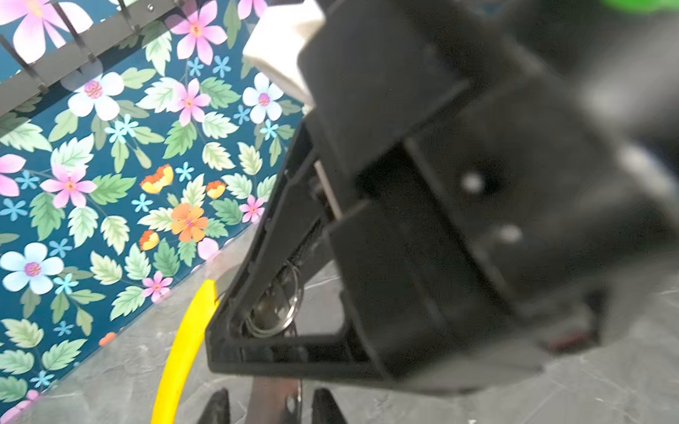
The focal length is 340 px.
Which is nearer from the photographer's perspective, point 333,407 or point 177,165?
point 333,407

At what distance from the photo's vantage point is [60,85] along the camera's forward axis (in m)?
0.439

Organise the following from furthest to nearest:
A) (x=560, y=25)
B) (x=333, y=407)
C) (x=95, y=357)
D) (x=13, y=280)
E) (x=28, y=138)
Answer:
1. (x=95, y=357)
2. (x=13, y=280)
3. (x=28, y=138)
4. (x=333, y=407)
5. (x=560, y=25)

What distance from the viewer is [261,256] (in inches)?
3.76

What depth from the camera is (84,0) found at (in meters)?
0.429

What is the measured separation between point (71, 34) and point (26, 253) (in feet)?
1.099

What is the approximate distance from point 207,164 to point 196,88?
0.129 m

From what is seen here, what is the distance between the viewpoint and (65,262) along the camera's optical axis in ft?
1.653

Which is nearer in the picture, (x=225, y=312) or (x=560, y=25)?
(x=560, y=25)

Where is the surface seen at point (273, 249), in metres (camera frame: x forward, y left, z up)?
(0.096, 0.020, -0.010)

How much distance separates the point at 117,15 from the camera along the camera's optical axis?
1.415ft

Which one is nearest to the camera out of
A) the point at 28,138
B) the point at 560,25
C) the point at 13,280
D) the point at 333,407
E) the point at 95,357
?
the point at 560,25

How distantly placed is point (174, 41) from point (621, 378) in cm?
66.9

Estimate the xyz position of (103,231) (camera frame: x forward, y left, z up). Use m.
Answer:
(0.530, 0.421, -0.033)

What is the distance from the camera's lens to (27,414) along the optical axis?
48.4cm

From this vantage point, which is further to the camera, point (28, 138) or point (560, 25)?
point (28, 138)

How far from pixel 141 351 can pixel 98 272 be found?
0.161 metres

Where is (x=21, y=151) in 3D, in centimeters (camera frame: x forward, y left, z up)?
(42.8, 48.2, 8.7)

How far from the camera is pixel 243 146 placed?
2.130 ft

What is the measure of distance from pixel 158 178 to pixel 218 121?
15.0 centimetres

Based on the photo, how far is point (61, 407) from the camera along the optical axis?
1.560ft

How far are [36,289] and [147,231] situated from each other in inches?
7.94

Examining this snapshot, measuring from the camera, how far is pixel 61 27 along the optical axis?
0.421 meters
